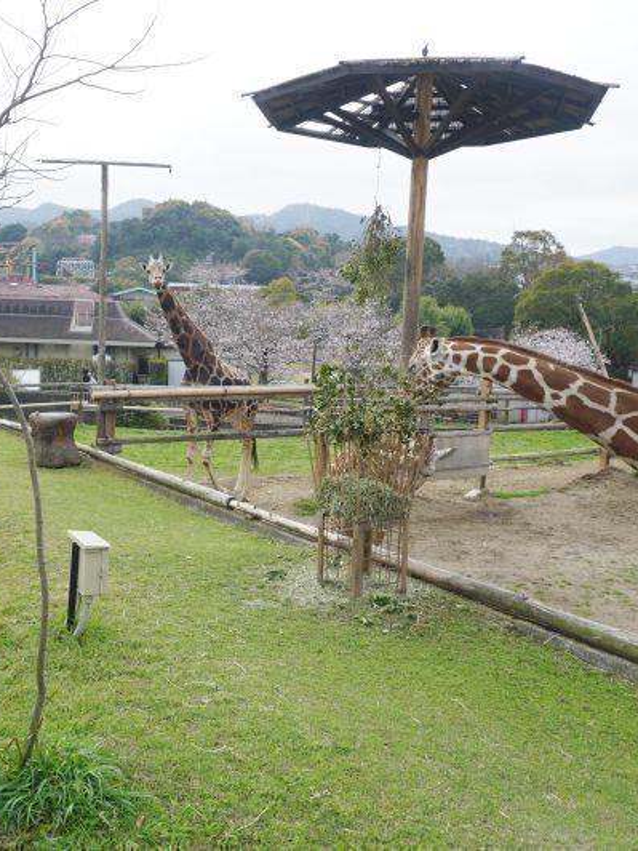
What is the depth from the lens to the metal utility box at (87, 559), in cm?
402.0
